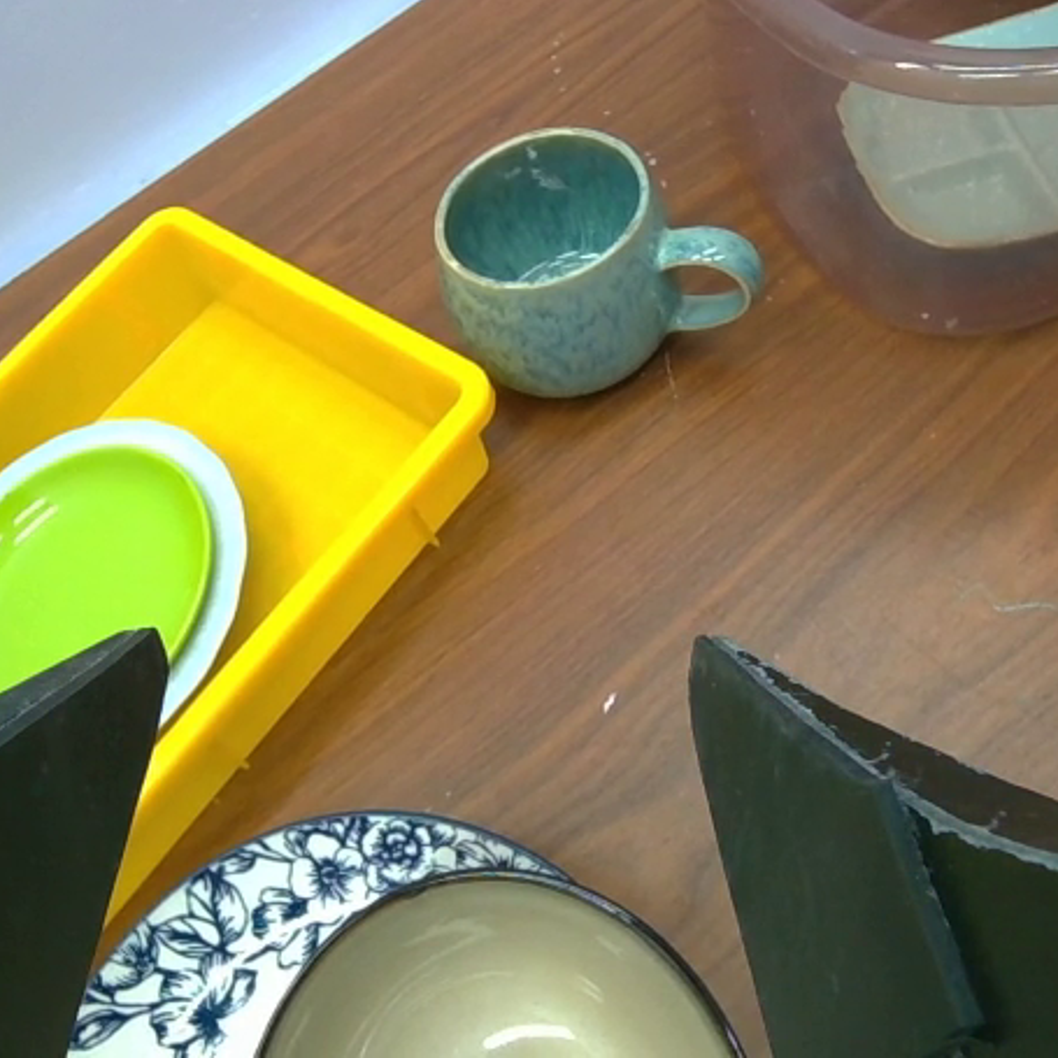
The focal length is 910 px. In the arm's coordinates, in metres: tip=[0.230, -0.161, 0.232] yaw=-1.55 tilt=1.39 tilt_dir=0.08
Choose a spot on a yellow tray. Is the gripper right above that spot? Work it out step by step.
Yellow tray: pixel (342, 417)
Where the gripper would land: (620, 871)
Gap right in the picture ≈ -0.121 m
Gap up in the picture ≈ 0.221 m
Picture right, in the arm's axes = (cos(yaw), sin(yaw)) = (cos(-1.55), sin(-1.55)) = (0.021, -1.000)
Picture up, in the arm's axes = (-sin(yaw), cos(yaw)) = (1.000, 0.021)
Move = gap right × picture right + gap up × picture up = -0.121 × (0.021, -1.000) + 0.221 × (1.000, 0.021) = (0.218, 0.126) m
Goal = tip + move = (0.230, -0.161) + (0.218, 0.126) = (0.448, -0.035) m
Length of the move = √(0.218² + 0.126²) = 0.252 m
Lined up (within 0.02 m)? 0.252 ≥ 0.02, so no
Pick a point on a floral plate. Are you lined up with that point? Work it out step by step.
Floral plate: pixel (191, 987)
Where the gripper would land: (620, 871)
Gap right in the picture ≈ -0.139 m
Gap up in the picture ≈ -0.038 m
Picture right, in the arm's axes = (cos(yaw), sin(yaw)) = (cos(-1.55), sin(-1.55)) = (0.021, -1.000)
Picture up, in the arm's axes = (-sin(yaw), cos(yaw)) = (1.000, 0.021)
Move = gap right × picture right + gap up × picture up = -0.139 × (0.021, -1.000) + (-0.038) × (1.000, 0.021) = (-0.041, 0.138) m
Goal = tip + move = (0.230, -0.161) + (-0.041, 0.138) = (0.189, -0.023) m
Length of the move = √((-0.041)² + 0.138²) = 0.144 m
Lined up (within 0.02 m)? 0.144 ≥ 0.02, so no
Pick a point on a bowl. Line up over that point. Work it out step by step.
Bowl: pixel (110, 533)
Where the gripper would land: (620, 871)
Gap right in the picture ≈ -0.219 m
Gap up in the picture ≈ 0.151 m
Picture right, in the arm's axes = (cos(yaw), sin(yaw)) = (cos(-1.55), sin(-1.55)) = (0.021, -1.000)
Picture up, in the arm's axes = (-sin(yaw), cos(yaw)) = (1.000, 0.021)
Move = gap right × picture right + gap up × picture up = -0.219 × (0.021, -1.000) + 0.151 × (1.000, 0.021) = (0.146, 0.222) m
Goal = tip + move = (0.230, -0.161) + (0.146, 0.222) = (0.376, 0.061) m
Length of the move = √(0.146² + 0.222²) = 0.266 m
Lined up before moving (within 0.02 m)? 0.266 ≥ 0.02, so no
